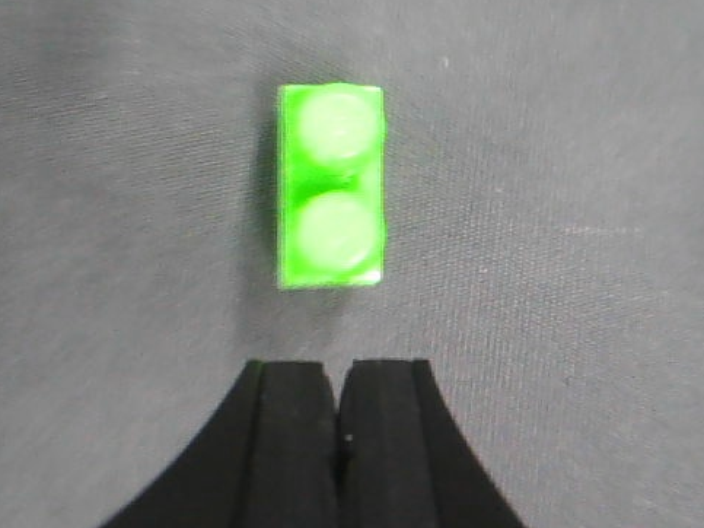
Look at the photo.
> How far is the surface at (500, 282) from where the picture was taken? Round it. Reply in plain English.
The scene depth at the surface at (500, 282) is 28 cm.
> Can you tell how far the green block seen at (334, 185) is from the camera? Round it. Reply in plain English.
The distance from the camera to the green block seen at (334, 185) is 22 cm.
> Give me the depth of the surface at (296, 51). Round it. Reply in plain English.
The range from the camera to the surface at (296, 51) is 26 cm.
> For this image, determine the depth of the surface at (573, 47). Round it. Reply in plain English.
The distance from the camera to the surface at (573, 47) is 27 cm.
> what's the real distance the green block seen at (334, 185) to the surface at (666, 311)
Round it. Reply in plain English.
The Euclidean distance from the green block seen at (334, 185) to the surface at (666, 311) measures 15 cm.
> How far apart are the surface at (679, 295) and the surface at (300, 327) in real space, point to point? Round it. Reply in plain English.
A straight line from the surface at (679, 295) to the surface at (300, 327) would be 15 cm long.
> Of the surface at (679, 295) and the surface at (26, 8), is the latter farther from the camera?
no
